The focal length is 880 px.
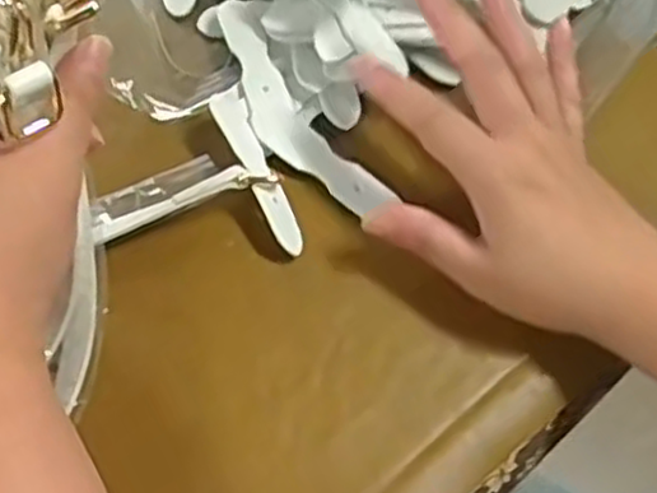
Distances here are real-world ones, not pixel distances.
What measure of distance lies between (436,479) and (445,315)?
73mm

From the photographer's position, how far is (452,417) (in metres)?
0.375

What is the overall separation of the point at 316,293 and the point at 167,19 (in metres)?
0.179

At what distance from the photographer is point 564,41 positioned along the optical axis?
0.411 meters

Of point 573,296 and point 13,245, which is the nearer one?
point 13,245

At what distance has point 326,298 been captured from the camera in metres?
0.394

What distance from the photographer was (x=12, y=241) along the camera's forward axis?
29.2 cm

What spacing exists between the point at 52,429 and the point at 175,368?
85 millimetres

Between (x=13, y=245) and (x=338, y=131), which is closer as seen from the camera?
(x=13, y=245)

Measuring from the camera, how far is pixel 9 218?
11.49 inches

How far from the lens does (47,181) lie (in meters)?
0.299

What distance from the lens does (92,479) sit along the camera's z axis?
0.988 feet

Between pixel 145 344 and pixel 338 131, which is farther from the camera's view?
pixel 338 131

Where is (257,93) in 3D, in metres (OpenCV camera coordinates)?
(-0.035, -0.076, 0.435)

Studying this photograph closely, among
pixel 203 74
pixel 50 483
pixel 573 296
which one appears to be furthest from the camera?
pixel 203 74

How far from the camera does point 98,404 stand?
0.359 metres

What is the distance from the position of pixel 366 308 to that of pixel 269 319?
44 millimetres

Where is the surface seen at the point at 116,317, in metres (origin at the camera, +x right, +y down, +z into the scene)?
(-0.093, 0.031, 0.379)

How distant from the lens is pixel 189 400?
0.366 metres

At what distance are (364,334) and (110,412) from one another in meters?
0.114

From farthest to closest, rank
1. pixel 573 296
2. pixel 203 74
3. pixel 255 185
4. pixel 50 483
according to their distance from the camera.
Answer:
1. pixel 203 74
2. pixel 255 185
3. pixel 573 296
4. pixel 50 483

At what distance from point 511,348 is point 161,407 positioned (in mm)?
157

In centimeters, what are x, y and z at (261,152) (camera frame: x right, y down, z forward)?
(-3.2, -4.5, 42.0)
